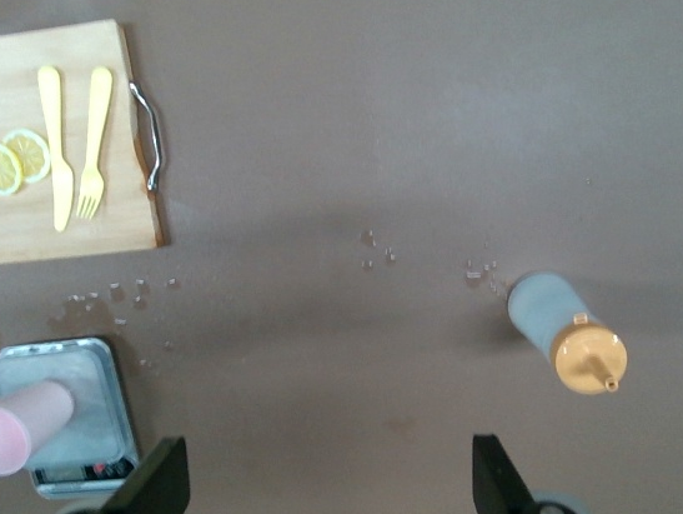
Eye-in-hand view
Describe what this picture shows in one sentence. A gripper's two black fingers reach over a brownish-grey surface with water drops on it, where there is a wooden board holding a yellow knife, a yellow fork and lemon slices, a pink cup on a clear-topped container, and a pale blue bottle with an orange-yellow lid.
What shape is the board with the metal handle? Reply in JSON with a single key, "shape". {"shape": "rectangular"}
20 centimetres — is the pink cup seen at (5, 428) closer than that to the camera? Write 1 for yes and 0 for no. 0
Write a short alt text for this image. Kitchen items on a wet tabletop, seen from above by a gripper's camera.
Is the camera more than 34 centimetres away from the spot at (81, 258)? Write 1 for yes and 0 for no. 1
Could you estimate how far the spot at (306, 174) is from the camera? Measure in cm. Roughly 52.5 centimetres.
What's the depth to the sauce bottle seen at (547, 315)? Measure in cm. Somewhere near 41.7 centimetres.
